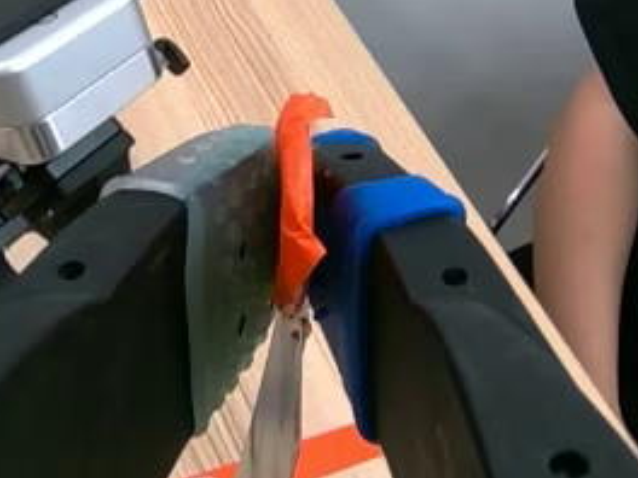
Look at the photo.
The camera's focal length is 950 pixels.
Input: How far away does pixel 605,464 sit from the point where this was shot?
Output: approximately 0.067 m
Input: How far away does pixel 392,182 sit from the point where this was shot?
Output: approximately 0.108 m
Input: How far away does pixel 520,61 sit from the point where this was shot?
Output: approximately 0.977 m
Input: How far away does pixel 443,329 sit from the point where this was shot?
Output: approximately 0.082 m
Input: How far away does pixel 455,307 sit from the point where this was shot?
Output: approximately 0.084 m
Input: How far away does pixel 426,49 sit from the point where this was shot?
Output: approximately 0.991 m
